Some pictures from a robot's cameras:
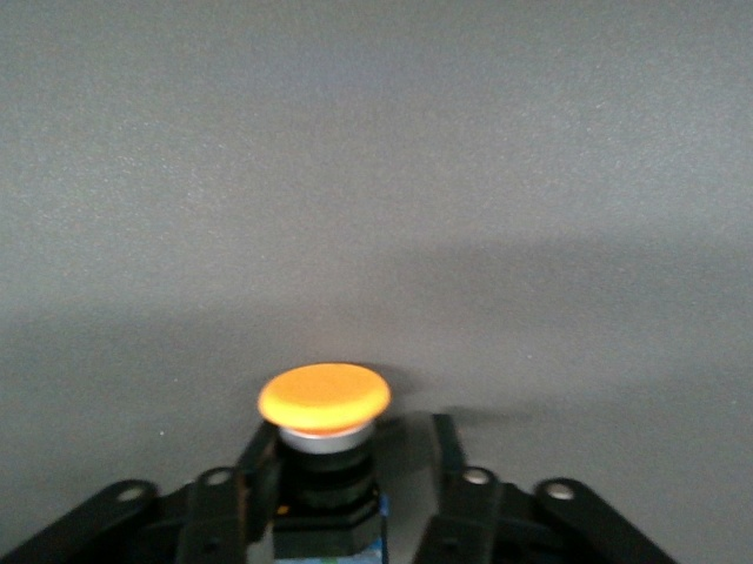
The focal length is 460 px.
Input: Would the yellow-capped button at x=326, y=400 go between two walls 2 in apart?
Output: Yep
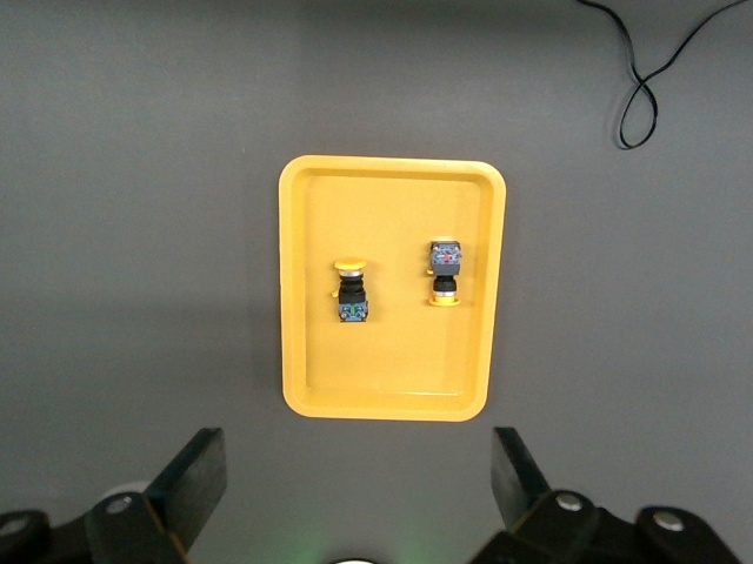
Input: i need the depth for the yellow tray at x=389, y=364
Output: The camera is 24.1 in from the yellow tray at x=389, y=364.
